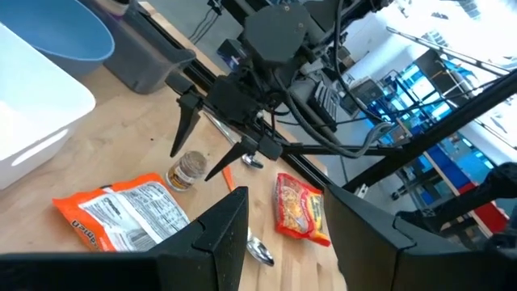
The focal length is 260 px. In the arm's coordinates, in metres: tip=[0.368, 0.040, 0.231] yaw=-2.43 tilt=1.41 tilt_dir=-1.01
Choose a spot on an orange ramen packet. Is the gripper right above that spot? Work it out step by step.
Orange ramen packet: pixel (124, 215)
Spot straight below the gripper: below the picture
Offset right in the picture ≈ -0.026 m
Offset up in the picture ≈ 0.111 m
Picture right, in the arm's axes = (cos(yaw), sin(yaw)) = (cos(-2.43), sin(-2.43)) = (-0.757, -0.653)
Picture up, in the arm's axes = (-sin(yaw), cos(yaw)) = (0.653, -0.757)
Move = offset right × picture right + offset up × picture up = -0.026 × (-0.757, -0.653) + 0.111 × (0.653, -0.757) = (0.092, -0.067) m
New position = tip + move = (0.368, 0.040) + (0.092, -0.067) = (0.460, -0.027) m
Length of the move = √(0.092² + (-0.067)²) = 0.114 m
Lined up (within 0.02 m)? 0.114 ≥ 0.02, so no
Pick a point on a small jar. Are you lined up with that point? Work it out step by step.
Small jar: pixel (186, 172)
Spot straight below the gripper: below the picture
Offset right in the picture ≈ 0.013 m
Offset up in the picture ≈ 0.197 m
Picture right, in the arm's axes = (cos(yaw), sin(yaw)) = (cos(-2.43), sin(-2.43)) = (-0.757, -0.653)
Picture up, in the arm's axes = (-sin(yaw), cos(yaw)) = (0.653, -0.757)
Move = offset right × picture right + offset up × picture up = 0.013 × (-0.757, -0.653) + 0.197 × (0.653, -0.757) = (0.119, -0.158) m
New position = tip + move = (0.368, 0.040) + (0.119, -0.158) = (0.487, -0.118) m
Length of the move = √(0.119² + (-0.158)²) = 0.198 m
Lined up (within 0.02 m)? 0.198 ≥ 0.02, so no
